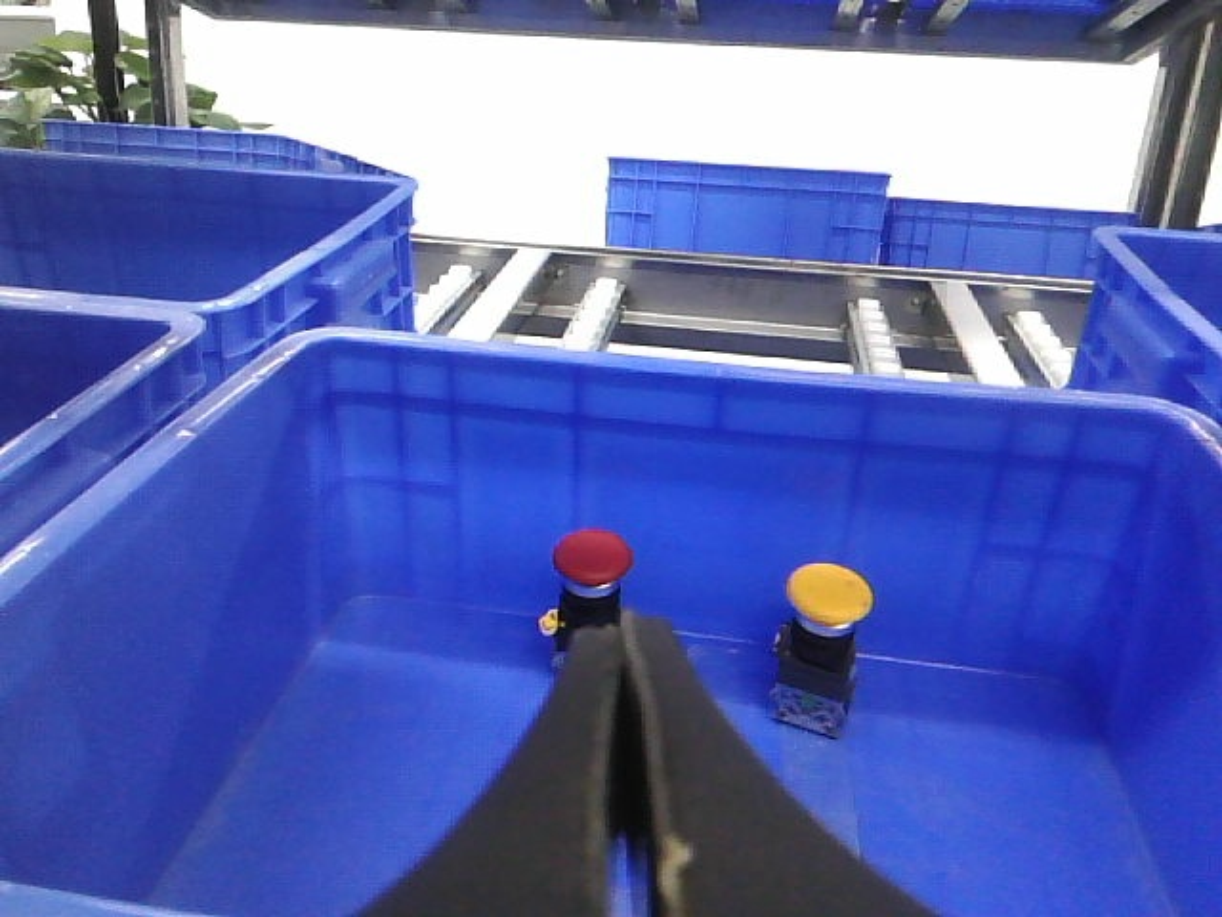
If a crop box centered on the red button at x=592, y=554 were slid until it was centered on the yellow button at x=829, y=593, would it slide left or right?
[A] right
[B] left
A

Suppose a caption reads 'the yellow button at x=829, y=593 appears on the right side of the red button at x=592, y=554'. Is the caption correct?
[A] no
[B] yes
B

